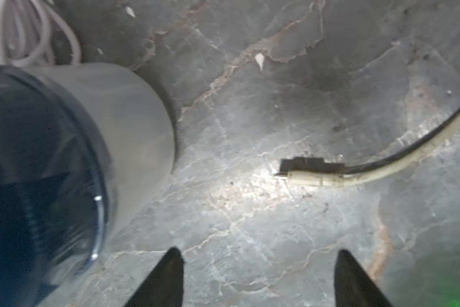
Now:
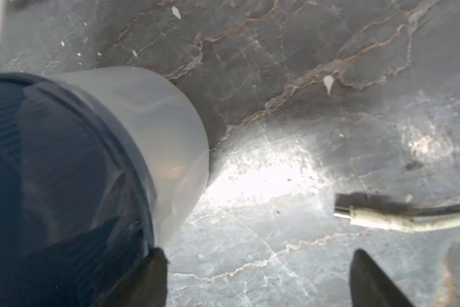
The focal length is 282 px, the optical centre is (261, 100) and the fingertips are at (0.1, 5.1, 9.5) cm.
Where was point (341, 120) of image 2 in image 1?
[274, 92]
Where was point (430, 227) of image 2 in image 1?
[356, 181]
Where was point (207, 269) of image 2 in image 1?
[178, 244]
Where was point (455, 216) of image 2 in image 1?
[378, 169]
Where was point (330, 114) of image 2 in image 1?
[264, 88]
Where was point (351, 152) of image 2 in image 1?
[286, 121]
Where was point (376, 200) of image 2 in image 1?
[312, 162]
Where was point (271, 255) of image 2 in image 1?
[230, 225]
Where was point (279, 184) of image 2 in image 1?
[230, 157]
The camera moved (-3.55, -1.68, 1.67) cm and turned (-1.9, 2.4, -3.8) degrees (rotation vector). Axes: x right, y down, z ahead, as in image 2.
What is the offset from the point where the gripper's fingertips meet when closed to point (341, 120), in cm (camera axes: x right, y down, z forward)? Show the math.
Match in image 1: (274, 92)
Lens distortion: small
With the camera's turn undone = (274, 92) rotated by (1.9, -2.4, 3.8) degrees = (263, 83)
Disparity in x = 263 - 341 = -78 px
Pixels from centre = 263 - 261 = 2 px
Depth = (focal length * move right - pixels from centre * move ahead) / disparity = (282 * (-3.55) - 2 * 1.67) / (-78) = (-1001.1 - 3.34) / (-78) = -1004.44 / (-78) = 12.9 cm
Right of the camera = (x - centre x) * depth / focal length = (341 - 261) * 12.9 / 282 = 3.7 cm
Down from the camera = (y - centre y) * depth / focal length = (120 - 100) * 12.9 / 282 = 0.9 cm
Offset = (right, down, depth) - fingertips = (3.7, 0.9, 12.9) - (0.1, 5.1, 9.5) = (3.6, -4.2, 3.4) cm
If I closed now, would that point be between the fingertips? no
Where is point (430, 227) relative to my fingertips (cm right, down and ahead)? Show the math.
Match in image 1: (356, 181)
Lens distortion: small
With the camera's turn undone = (356, 181) rotated by (1.9, -2.4, 3.8) degrees = (337, 176)
Disparity in x = 337 - 430 = -93 px
Pixels from centre = 337 - 261 = 76 px
Depth = (focal length * move right - pixels from centre * move ahead) / disparity = (282 * (-3.55) - 76 * 1.67) / (-93) = (-1001.1 - 126.92) / (-93) = -1128.02 / (-93) = 12.1 cm
Right of the camera ≈ 7.2 cm
Down from the camera ≈ 5.1 cm
Offset = (right, down, depth) - fingertips = (7.2, 5.1, 12.1) - (0.1, 5.1, 9.5) = (7.1, 0.0, 2.6) cm
If I closed now, would that point be between the fingertips? no
